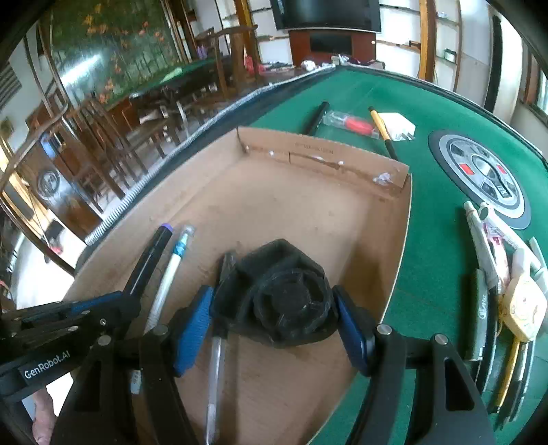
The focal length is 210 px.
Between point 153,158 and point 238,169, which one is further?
point 153,158

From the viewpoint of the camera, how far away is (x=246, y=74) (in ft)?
3.615

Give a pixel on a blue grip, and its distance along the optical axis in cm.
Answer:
[180, 246], 16.7 cm

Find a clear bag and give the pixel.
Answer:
(353, 125)

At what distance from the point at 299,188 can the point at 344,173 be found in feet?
0.151

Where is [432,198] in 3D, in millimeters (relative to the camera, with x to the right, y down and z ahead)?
(167, -35, 172)

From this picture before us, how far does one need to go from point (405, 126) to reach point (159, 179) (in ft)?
1.134

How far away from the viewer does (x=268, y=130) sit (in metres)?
0.202

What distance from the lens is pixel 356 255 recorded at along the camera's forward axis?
14.7 centimetres

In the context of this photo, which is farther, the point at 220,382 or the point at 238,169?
the point at 238,169

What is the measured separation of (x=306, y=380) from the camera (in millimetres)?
101

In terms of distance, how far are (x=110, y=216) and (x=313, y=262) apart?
0.836ft

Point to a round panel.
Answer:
[480,175]

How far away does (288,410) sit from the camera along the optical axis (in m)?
0.090

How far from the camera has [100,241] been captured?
0.198m

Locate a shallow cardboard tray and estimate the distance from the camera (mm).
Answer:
(274,205), 186 mm

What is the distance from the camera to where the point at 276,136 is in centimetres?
20.1

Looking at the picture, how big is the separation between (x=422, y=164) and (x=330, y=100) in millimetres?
227

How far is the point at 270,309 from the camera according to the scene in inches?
3.86

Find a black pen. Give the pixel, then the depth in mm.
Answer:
(317, 116), 272 mm

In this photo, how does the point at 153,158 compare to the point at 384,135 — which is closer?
the point at 384,135

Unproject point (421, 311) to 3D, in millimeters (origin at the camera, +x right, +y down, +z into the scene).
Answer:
(107, 58, 117)

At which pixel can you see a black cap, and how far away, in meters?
(279, 296), 0.100 meters
